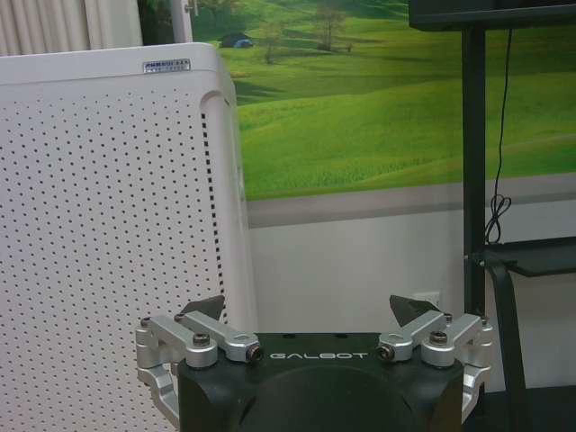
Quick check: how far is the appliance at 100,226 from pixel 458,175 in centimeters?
97.8 cm
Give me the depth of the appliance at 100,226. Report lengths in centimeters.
55.5 cm
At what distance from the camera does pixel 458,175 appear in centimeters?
107.8 cm
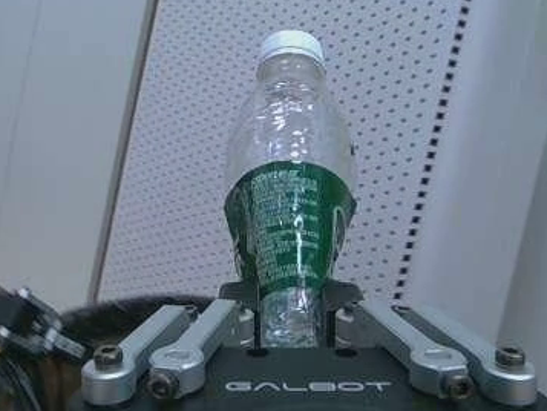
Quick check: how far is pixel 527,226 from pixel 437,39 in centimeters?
55.8 cm
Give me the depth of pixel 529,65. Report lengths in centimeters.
70.7 cm
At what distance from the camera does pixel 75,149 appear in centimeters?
111.6 cm
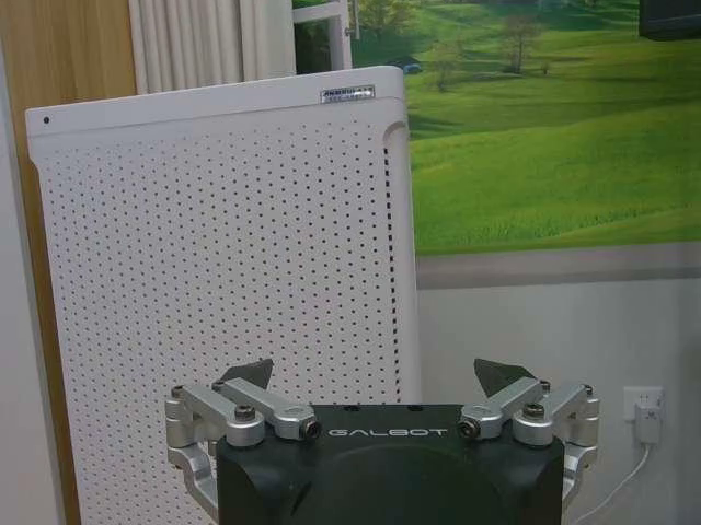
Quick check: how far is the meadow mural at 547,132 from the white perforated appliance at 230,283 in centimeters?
81.1 cm
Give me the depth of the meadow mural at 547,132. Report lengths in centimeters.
99.8 cm
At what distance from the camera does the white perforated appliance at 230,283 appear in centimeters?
60.2 cm
